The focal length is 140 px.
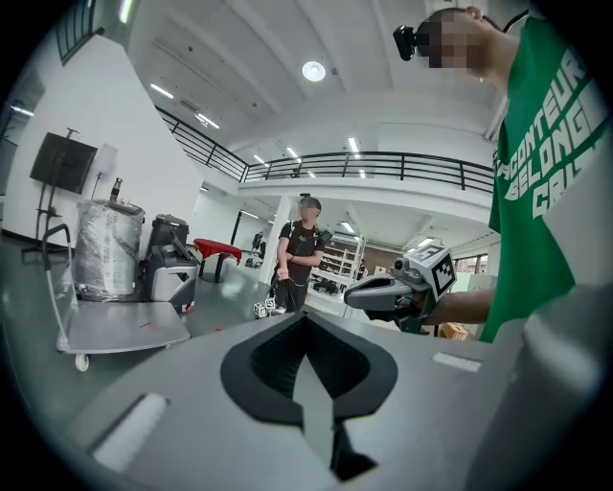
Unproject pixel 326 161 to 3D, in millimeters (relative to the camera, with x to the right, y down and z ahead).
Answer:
(547, -2189, 3533)

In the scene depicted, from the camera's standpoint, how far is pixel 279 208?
12.031 feet

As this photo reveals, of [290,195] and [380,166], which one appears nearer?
[380,166]

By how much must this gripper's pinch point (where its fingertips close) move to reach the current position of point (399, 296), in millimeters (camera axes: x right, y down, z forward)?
(138, 28, 85)

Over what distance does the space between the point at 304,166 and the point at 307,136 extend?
2.33m

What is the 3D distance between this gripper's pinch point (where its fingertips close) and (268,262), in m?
3.58

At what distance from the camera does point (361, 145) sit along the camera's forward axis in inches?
186.38

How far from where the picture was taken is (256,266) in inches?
240.92

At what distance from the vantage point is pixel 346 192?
2.83 meters

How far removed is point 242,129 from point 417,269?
819.7 cm

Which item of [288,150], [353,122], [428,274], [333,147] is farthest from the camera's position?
[288,150]

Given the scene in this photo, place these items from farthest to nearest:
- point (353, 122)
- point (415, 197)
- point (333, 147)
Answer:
point (333, 147) → point (353, 122) → point (415, 197)

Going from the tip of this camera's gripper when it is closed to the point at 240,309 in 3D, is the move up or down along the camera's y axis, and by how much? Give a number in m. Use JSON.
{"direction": "down", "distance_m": 0.941}

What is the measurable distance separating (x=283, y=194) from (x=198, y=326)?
337.4cm

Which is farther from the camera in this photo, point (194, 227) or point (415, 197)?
point (194, 227)

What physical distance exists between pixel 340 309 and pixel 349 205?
2486 mm

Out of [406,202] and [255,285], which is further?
[255,285]

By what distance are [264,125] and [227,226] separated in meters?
4.77

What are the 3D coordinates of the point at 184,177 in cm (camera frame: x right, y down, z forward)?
(-237.5, -130.2, 222.0)

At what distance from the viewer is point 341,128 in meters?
4.32

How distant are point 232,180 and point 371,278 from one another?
5.54 metres

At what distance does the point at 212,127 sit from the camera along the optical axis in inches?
204.01

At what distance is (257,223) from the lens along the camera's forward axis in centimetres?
751.9

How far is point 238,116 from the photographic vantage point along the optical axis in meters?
4.76

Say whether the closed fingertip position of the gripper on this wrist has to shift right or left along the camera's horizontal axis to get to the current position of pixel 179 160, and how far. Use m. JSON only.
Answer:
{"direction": "left", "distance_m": 2.416}

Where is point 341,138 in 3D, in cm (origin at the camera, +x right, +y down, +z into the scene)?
(138.1, -405.7, 478.7)

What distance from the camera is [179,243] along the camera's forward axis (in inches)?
50.02
